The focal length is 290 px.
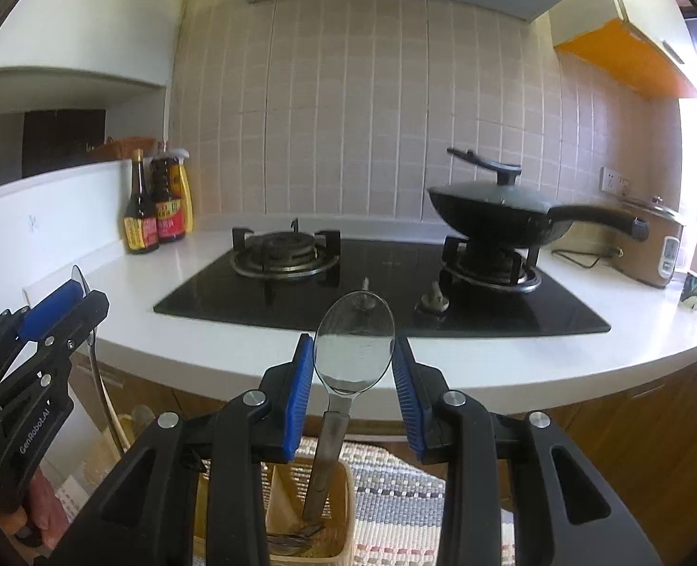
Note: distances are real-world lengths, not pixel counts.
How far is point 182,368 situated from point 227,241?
0.495m

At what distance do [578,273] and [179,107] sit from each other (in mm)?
1253

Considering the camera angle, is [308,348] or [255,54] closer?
[308,348]

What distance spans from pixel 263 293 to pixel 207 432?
0.376 meters

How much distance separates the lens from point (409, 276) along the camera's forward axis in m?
0.505

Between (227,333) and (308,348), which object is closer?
(308,348)

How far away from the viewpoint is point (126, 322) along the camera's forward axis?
329 millimetres

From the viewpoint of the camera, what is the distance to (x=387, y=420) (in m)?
0.280

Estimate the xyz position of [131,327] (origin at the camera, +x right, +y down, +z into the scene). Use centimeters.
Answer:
(-30.8, 6.5, 32.3)

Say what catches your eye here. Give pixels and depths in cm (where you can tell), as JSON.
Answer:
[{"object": "black gas hob", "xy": [384, 289]}, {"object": "rice cooker", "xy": [657, 242]}, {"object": "white counter", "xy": [544, 345], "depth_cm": 31.0}, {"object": "basket", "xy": [342, 510]}, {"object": "striped rug", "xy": [403, 510], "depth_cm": 22.4}, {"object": "lidded wok", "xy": [497, 213], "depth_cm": 39.3}]

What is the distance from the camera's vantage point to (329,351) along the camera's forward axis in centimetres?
12.3

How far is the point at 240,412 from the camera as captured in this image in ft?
0.238

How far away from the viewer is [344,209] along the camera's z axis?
0.791 metres

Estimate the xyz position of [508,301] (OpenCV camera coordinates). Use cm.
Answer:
(26.0, 3.1, 42.0)

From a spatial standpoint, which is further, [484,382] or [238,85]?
[238,85]

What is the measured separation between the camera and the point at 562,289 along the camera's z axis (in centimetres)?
46.0

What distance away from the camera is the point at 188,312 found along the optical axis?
0.368 m

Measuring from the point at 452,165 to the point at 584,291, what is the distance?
0.477 metres
